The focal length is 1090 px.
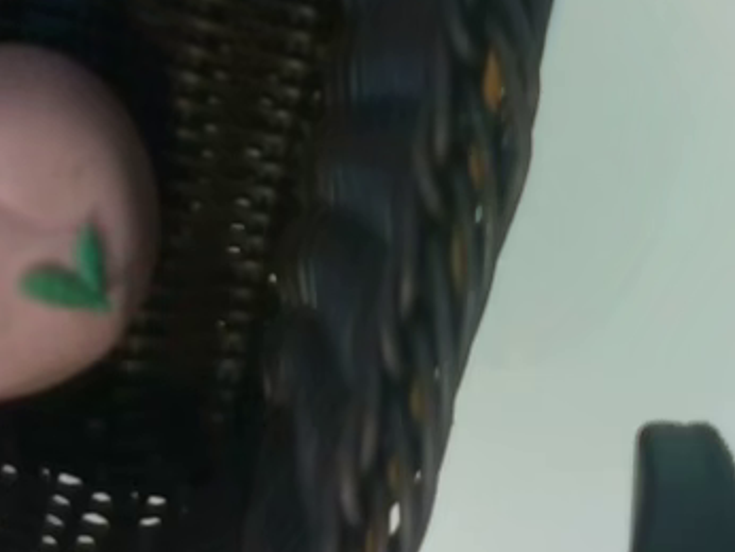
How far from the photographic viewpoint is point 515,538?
0.922ft

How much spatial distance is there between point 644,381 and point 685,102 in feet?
0.230

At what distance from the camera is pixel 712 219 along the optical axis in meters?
0.262

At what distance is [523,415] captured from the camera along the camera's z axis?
276 mm

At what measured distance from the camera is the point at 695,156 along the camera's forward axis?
0.854 feet

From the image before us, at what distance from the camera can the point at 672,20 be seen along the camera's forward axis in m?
0.256

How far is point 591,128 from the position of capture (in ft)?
0.859

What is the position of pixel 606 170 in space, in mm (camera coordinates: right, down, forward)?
(59, -26, 263)

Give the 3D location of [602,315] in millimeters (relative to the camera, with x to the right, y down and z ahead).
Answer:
(58, 10, 269)

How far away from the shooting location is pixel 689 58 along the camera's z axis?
0.257 m

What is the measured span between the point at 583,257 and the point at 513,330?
0.025 meters

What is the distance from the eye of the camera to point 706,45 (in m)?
0.256

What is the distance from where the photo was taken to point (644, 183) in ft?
0.862

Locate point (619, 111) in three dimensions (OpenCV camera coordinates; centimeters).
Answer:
(6.2, -4.0, 26.0)

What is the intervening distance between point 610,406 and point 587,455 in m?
0.014
